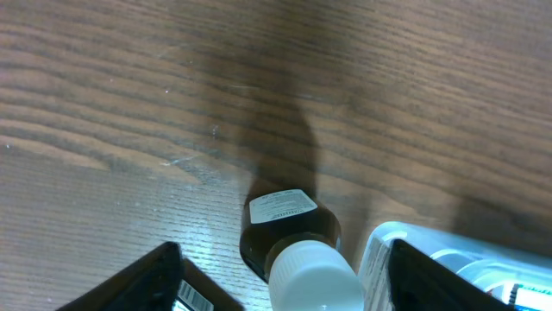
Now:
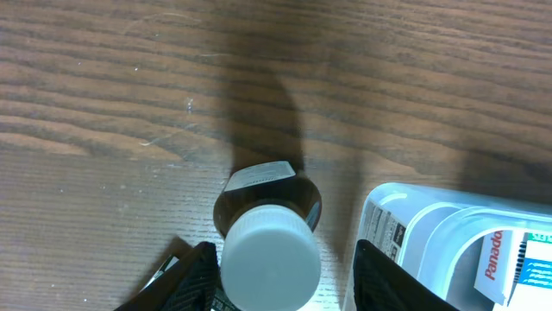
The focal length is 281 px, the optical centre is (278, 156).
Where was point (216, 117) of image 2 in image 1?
[238, 145]
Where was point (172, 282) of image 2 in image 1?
on the gripper
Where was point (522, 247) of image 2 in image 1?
[512, 293]
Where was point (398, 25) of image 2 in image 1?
[412, 79]
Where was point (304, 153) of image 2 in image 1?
[316, 186]
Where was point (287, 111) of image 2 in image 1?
[305, 145]
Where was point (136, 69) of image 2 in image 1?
[167, 92]
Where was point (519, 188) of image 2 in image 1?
[505, 235]
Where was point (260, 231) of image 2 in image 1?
[315, 274]
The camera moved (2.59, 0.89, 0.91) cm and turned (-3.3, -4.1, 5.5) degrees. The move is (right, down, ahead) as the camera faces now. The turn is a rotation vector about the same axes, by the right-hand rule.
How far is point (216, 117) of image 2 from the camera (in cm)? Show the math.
Same point in image 1: (238, 145)
Lens distortion: small
Corrected for the turn = (238, 145) rotated by (3.3, 4.1, -5.5) degrees = (257, 132)
Parallax in x = 257 - 216 = 41 px
Pixels from centre = 257 - 278 = -21 px
Depth = (focal length * move right - pixels from centre * move ahead) / parallax = (281 * 2.59 - (-21) * 0.91) / 41 = (727.79 - (-19.11)) / 41 = 746.9 / 41 = 18.2 cm
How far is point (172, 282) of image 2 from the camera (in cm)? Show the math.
Same point in image 1: it moves with the camera, so can't triangulate
Depth by eye ≈ 6.7 cm
